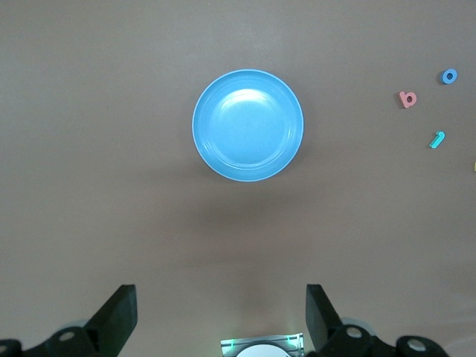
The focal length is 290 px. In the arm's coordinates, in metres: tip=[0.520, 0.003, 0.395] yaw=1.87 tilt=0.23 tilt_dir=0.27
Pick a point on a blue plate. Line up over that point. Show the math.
Blue plate: pixel (248, 120)
Going straight down, the gripper lands at: (235, 149)
Error right in the picture: about 0.024 m
Error up in the picture: about 0.052 m
Picture right, in the arm's axes = (cos(yaw), sin(yaw)) = (cos(1.87), sin(1.87)) = (-0.295, 0.956)
Picture up, in the arm's axes = (-sin(yaw), cos(yaw)) = (-0.956, -0.295)
Move = error right * picture right + error up * picture up = 0.024 * (-0.295, 0.956) + 0.052 * (-0.956, -0.295) = (-0.057, 0.008) m
Goal = tip + move = (0.520, 0.003) + (-0.057, 0.008) = (0.463, 0.011) m
Length of the move = sqrt((-0.057)^2 + 0.008^2) = 0.058 m
Lined up before the move (within 0.02 m)? 0.058 >= 0.02, so no
